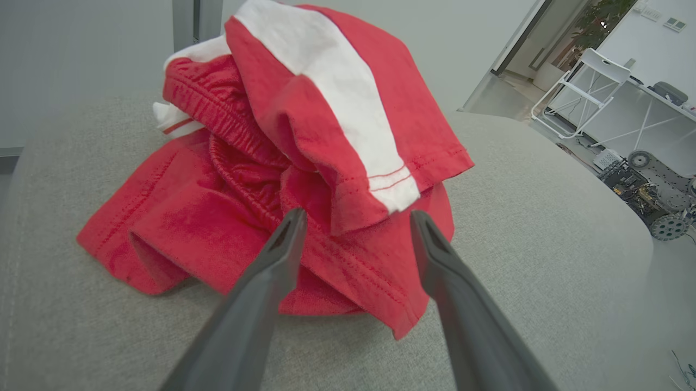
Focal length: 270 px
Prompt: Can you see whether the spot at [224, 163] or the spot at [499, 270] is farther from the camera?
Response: Depth comparison of the spot at [224, 163] and the spot at [499, 270]: the farther is the spot at [499, 270].

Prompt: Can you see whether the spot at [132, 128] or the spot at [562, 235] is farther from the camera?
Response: Depth comparison of the spot at [132, 128] and the spot at [562, 235]: the farther is the spot at [562, 235].

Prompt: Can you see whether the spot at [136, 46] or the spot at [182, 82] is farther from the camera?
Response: Depth comparison of the spot at [136, 46] and the spot at [182, 82]: the farther is the spot at [136, 46].

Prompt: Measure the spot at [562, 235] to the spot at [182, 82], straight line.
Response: From the spot at [562, 235] to the spot at [182, 82] it is 452mm.

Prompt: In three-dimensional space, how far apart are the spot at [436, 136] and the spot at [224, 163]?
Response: A string stretched from the spot at [436, 136] to the spot at [224, 163] would measure 121mm.

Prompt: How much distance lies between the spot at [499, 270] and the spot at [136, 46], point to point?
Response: The Euclidean distance from the spot at [499, 270] to the spot at [136, 46] measures 652mm.

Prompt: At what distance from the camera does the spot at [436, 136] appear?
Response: Measured from the camera, the spot at [436, 136] is 148mm away.

